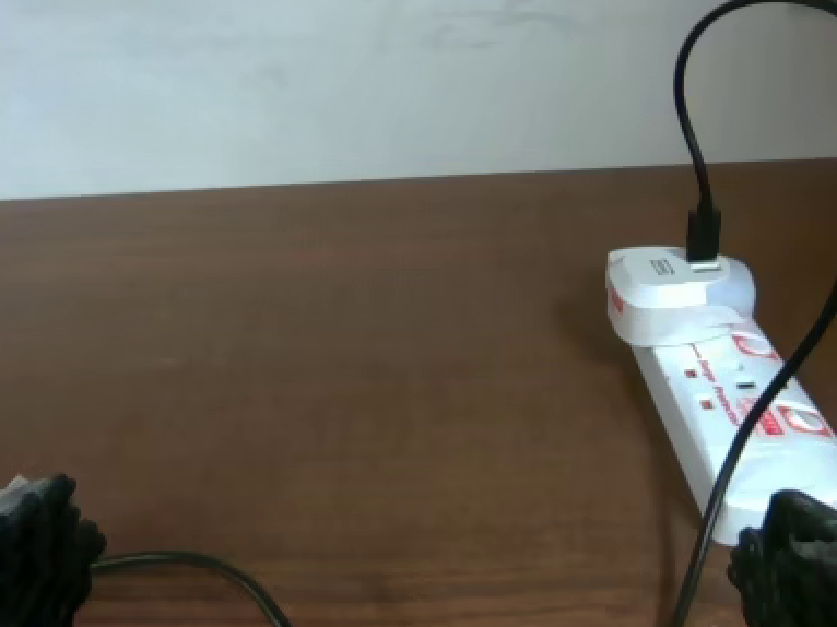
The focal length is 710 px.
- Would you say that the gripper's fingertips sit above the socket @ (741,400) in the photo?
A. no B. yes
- A.
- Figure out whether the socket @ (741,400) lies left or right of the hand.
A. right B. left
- A.
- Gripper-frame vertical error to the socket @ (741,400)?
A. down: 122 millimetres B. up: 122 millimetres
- A.
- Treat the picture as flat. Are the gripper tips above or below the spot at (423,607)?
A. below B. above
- B.
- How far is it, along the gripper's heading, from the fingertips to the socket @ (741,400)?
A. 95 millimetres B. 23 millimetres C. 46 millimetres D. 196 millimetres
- D.
